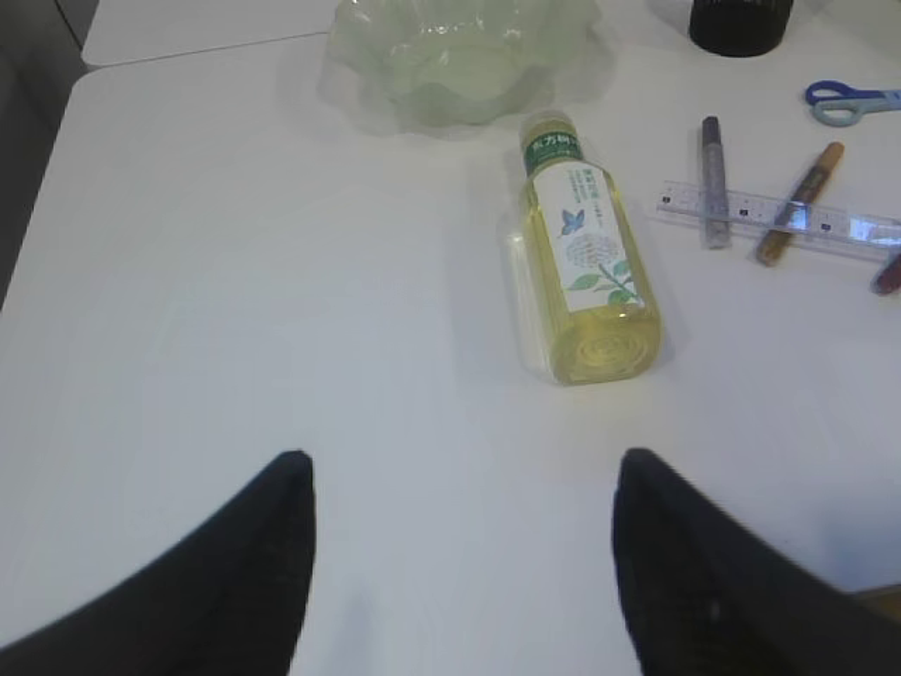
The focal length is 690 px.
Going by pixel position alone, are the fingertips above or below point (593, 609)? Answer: Above
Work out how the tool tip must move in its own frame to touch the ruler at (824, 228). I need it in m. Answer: Right 0.241 m, down 0.039 m, forward 0.349 m
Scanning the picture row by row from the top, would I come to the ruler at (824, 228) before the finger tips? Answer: Yes
